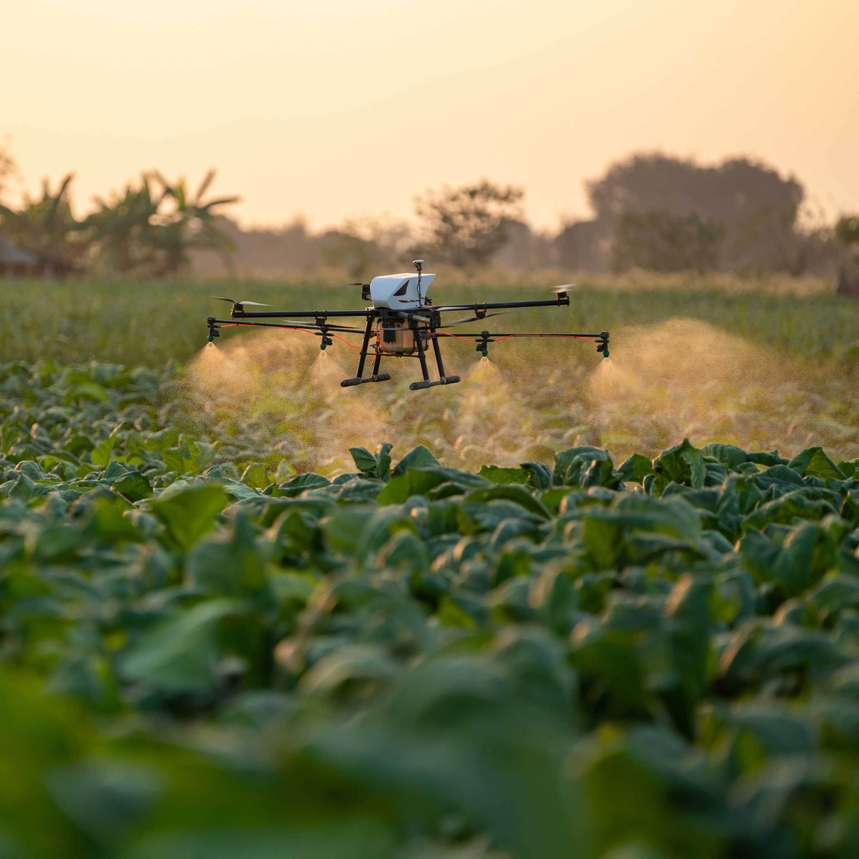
the large green leaf near (179, 650) physical width: 0.19 m
depth reading for the large green leaf near (179, 650): 3.03 m
